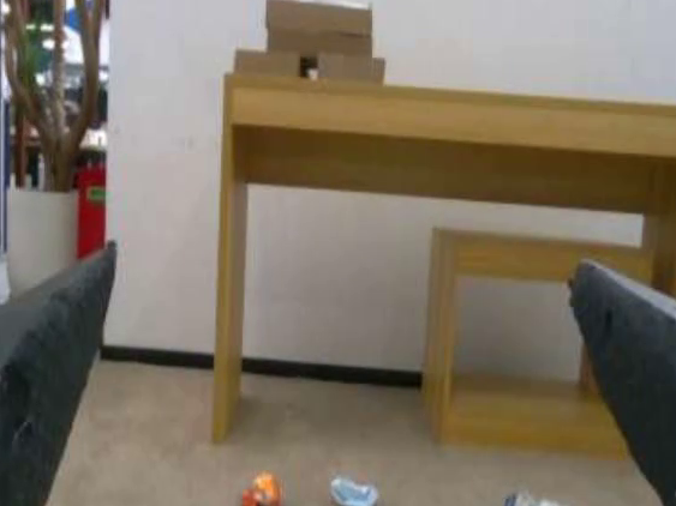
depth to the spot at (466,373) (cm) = 203
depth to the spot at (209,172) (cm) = 209
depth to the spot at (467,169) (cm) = 183
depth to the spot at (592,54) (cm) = 213
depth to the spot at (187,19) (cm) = 207
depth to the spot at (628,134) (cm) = 155
